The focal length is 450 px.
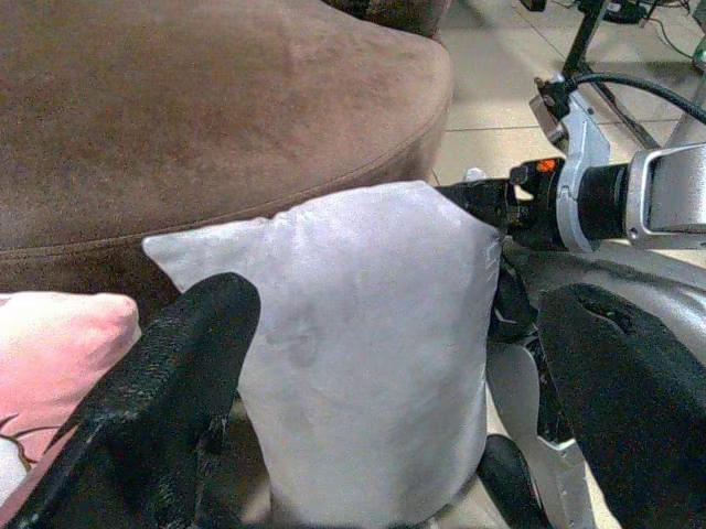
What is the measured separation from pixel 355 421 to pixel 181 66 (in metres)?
0.316

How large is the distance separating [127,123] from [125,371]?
304 mm

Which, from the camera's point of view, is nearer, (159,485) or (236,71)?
(159,485)

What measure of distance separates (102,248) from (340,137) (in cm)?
19.4

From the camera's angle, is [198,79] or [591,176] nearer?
[591,176]

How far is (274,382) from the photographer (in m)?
0.327

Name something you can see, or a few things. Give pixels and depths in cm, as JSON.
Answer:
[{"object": "grey pillow", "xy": [364, 343], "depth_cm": 32.8}]

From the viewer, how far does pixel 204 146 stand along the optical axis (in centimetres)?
31.9

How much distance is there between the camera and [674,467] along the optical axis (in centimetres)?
6.2

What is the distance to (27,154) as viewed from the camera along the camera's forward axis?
0.286m

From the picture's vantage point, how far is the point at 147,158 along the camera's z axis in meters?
0.302

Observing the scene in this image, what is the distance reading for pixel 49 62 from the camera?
13.27 inches

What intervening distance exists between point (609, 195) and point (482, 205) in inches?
3.42

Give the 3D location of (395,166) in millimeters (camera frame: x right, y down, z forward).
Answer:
(35, -86, 400)

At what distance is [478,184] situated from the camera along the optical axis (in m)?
0.338

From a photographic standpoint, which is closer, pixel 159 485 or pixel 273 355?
pixel 159 485

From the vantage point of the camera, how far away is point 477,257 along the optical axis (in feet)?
1.132

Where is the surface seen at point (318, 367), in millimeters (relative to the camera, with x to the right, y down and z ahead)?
(-27, 75, 325)
